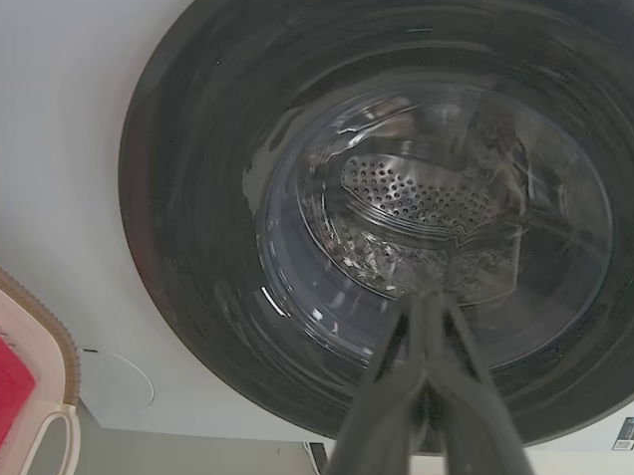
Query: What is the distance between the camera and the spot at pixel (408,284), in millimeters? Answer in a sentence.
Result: The estimated depth of the spot at pixel (408,284) from the camera is 470 mm.
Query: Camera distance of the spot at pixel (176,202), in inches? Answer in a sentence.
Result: Relative to the camera, the spot at pixel (176,202) sits at a depth of 16 in.
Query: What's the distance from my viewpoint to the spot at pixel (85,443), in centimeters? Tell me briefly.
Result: The depth of the spot at pixel (85,443) is 69 cm.
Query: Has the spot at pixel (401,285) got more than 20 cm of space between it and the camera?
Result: yes
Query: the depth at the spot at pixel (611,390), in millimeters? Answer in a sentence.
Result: In this image, the depth of the spot at pixel (611,390) is roughly 406 mm.
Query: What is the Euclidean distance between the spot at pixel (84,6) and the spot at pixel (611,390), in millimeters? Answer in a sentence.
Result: The 3D distance between the spot at pixel (84,6) and the spot at pixel (611,390) comes to 523 mm.
